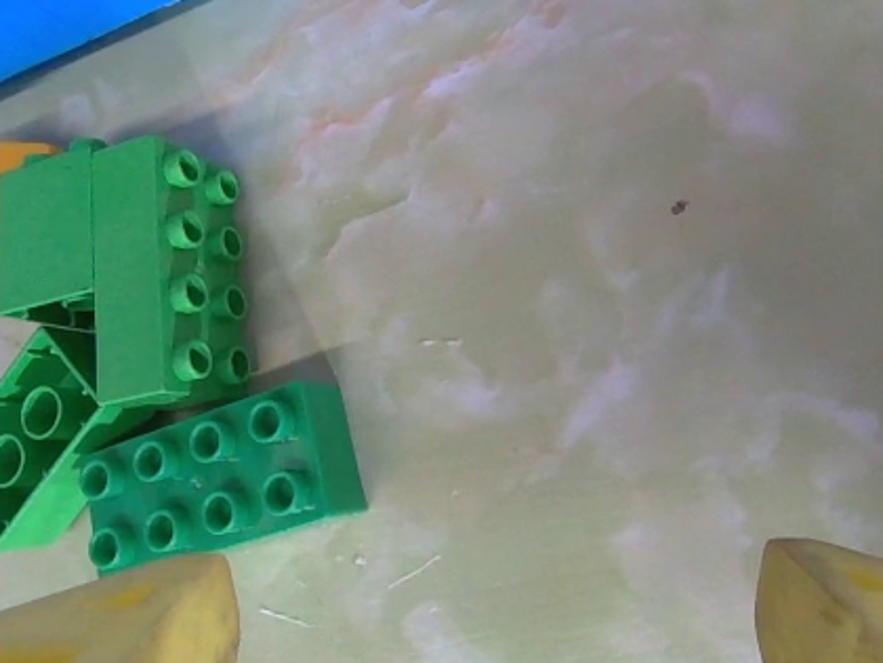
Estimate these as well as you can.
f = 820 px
**Question:** Suppose the planner mirrors the frame horizontally. Which side, right or left, holds the green brick at (261, 466)?
**Answer:** right

**Question:** Which half of the picture would contain the green brick at (261, 466), left or right, after a flip that keeps the top and bottom edges where they are?
**Answer:** right

